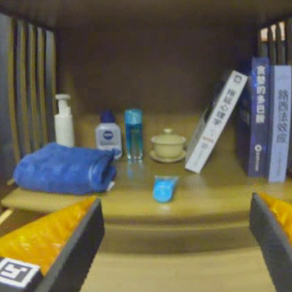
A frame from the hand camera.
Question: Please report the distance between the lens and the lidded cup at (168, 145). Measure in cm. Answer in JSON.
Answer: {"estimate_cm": 63.8}

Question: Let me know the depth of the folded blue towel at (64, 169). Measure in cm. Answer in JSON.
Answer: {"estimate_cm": 48.1}

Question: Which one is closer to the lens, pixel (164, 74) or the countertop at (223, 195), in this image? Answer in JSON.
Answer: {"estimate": "countertop at (223, 195)"}

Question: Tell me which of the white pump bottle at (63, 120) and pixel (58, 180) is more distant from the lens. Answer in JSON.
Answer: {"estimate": "white pump bottle at (63, 120)"}

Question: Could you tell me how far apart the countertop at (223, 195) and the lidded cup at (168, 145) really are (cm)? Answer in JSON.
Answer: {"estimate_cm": 20.6}

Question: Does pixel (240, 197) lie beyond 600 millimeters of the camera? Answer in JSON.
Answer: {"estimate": false}

